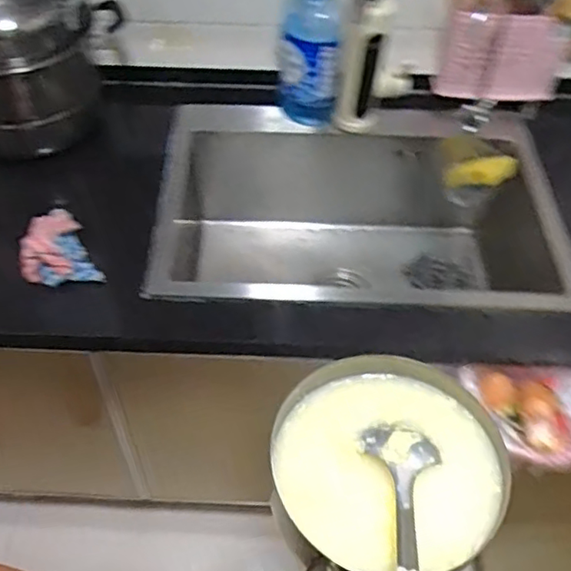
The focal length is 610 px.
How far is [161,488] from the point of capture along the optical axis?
1.18 metres

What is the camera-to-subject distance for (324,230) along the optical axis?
1138 mm

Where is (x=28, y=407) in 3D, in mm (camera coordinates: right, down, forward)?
(-484, 230, 1106)

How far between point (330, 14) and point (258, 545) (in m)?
1.02

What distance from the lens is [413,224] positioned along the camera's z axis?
1.15 m

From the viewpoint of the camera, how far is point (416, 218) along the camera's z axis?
1140 millimetres

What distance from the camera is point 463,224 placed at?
3.709 feet

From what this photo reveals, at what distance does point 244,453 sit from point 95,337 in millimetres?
487

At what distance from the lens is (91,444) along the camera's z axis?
45.05 inches

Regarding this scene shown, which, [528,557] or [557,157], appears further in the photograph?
[528,557]

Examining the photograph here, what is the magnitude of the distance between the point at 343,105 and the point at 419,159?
0.547 ft

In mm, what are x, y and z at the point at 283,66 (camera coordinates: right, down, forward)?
(-4, -358, 1034)

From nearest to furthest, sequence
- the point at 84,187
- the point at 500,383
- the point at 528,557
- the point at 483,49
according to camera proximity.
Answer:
the point at 500,383, the point at 483,49, the point at 84,187, the point at 528,557

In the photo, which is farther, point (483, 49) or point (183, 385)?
point (183, 385)

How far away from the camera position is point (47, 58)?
84.5 cm

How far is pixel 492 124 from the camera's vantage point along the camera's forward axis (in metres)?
1.01

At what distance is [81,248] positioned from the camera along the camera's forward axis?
2.696ft

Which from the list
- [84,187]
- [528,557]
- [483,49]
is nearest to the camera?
[483,49]

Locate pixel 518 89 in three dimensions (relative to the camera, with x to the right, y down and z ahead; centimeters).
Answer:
(36.3, -30.5, 100.7)

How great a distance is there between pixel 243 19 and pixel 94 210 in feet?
1.33

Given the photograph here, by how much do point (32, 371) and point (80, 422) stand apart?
0.456ft

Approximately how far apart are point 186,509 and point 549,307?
2.925 feet
